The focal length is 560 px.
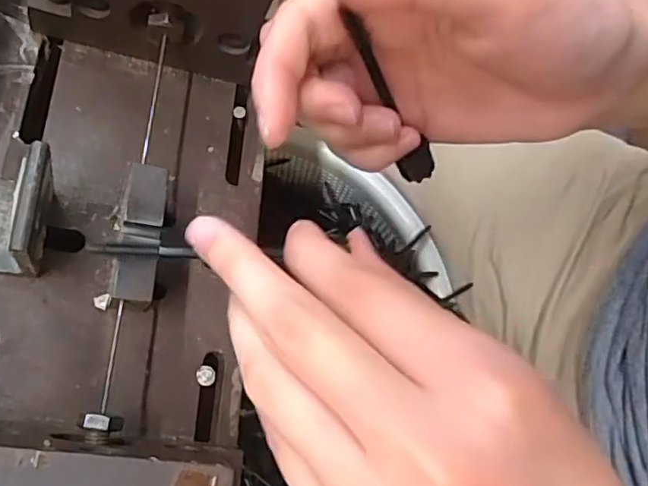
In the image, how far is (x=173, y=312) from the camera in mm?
220

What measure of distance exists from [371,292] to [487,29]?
0.087 m

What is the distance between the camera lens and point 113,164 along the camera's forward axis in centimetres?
22.3

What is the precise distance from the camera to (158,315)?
0.218 metres

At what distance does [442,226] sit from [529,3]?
29.5cm

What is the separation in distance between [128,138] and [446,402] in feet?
0.553

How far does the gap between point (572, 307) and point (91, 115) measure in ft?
1.104

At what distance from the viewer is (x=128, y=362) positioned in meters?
0.211

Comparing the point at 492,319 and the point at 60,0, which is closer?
the point at 60,0

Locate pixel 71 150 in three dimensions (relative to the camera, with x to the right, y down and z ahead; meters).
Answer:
(-0.102, -0.037, 0.217)

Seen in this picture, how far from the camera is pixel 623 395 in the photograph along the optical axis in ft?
1.118

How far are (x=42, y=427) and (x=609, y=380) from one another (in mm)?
309

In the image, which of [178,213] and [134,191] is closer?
[134,191]

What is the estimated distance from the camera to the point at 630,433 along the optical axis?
332 millimetres

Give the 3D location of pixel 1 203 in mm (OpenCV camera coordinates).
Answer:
(-121, -15, 199)

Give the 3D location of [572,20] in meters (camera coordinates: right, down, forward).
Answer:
(0.070, -0.064, 0.168)

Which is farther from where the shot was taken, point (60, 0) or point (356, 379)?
point (60, 0)

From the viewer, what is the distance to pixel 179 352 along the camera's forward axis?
0.718ft

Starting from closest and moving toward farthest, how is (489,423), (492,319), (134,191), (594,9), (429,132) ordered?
(489,423)
(594,9)
(134,191)
(429,132)
(492,319)

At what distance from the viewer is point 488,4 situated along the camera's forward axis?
0.163 meters

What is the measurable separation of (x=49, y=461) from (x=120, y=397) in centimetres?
7.4

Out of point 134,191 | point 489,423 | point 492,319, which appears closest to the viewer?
point 489,423

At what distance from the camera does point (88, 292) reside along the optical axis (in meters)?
0.209
